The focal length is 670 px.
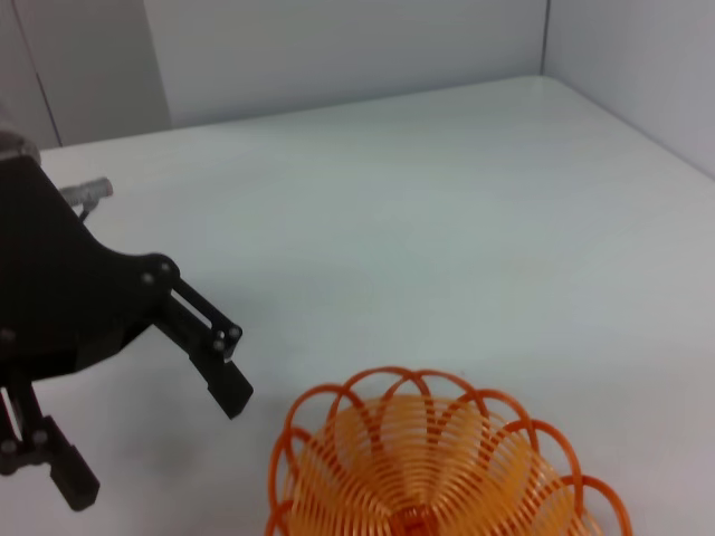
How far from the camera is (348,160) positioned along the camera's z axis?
59.2cm

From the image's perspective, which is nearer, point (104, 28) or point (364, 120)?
point (364, 120)

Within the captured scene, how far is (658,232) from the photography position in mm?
468

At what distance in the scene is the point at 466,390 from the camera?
303 mm

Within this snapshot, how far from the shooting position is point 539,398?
34.8cm

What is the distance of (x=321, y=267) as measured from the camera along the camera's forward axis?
1.498ft

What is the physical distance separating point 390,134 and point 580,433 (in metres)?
0.376

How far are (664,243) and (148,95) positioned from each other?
2.511ft

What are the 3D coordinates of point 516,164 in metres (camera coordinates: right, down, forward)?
(0.127, -0.088, 0.565)

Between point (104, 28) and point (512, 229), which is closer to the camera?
point (512, 229)

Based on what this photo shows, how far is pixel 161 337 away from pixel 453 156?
0.300 metres

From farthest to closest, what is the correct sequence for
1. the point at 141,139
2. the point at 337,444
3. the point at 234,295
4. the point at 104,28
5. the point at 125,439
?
the point at 104,28, the point at 141,139, the point at 234,295, the point at 125,439, the point at 337,444

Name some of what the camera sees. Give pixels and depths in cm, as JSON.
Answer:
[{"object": "basket", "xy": [335, 407], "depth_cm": 30.2}]

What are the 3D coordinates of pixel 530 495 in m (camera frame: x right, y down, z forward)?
(0.066, 0.091, 0.273)

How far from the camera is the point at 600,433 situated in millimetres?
327

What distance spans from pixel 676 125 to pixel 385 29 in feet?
0.952

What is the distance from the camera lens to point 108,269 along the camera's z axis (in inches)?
10.95

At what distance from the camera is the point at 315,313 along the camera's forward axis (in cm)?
41.7
